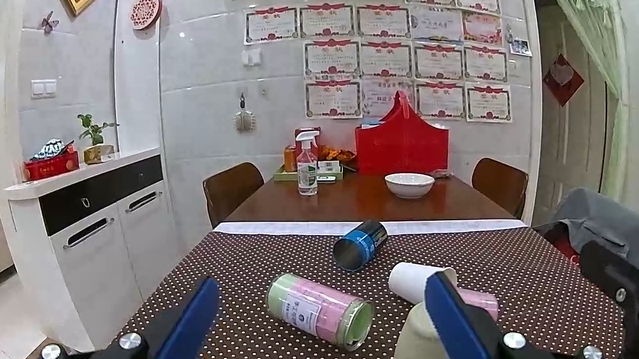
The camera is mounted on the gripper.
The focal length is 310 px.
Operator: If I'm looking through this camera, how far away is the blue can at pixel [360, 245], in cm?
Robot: Looks like 53.0 centimeters.
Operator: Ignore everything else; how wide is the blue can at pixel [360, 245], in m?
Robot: The blue can at pixel [360, 245]: about 0.067 meters.
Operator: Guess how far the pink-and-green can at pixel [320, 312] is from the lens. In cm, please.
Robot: About 34.7 centimeters from the camera.
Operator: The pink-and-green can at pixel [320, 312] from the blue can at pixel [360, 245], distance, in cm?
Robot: The distance is about 20.3 centimeters.
